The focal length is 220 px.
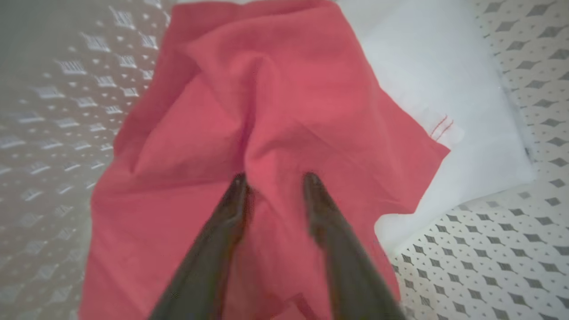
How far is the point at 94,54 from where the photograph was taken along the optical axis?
0.074 meters

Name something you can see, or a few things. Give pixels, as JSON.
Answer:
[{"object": "bright red soft fabric garment", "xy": [266, 111]}]

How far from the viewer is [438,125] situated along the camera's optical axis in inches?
5.85

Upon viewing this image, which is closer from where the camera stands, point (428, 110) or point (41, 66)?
point (41, 66)

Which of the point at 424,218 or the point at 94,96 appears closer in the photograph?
the point at 94,96

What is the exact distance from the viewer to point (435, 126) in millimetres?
149

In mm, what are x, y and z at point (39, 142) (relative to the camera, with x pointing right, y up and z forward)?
(-93, 4, 78)

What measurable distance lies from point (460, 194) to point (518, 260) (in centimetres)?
5.7

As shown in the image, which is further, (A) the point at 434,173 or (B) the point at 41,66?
(A) the point at 434,173

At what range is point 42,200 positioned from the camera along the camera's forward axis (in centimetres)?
9.1

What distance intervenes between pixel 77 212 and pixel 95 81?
0.074m

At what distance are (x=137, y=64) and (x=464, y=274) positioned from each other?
22.4cm

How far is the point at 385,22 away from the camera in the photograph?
13.1cm

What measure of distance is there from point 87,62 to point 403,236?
22.4cm

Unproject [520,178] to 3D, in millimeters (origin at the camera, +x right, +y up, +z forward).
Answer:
(166, -18, 142)

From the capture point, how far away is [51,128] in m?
0.078

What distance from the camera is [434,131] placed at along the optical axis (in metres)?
0.148

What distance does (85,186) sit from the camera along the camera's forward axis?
0.107m
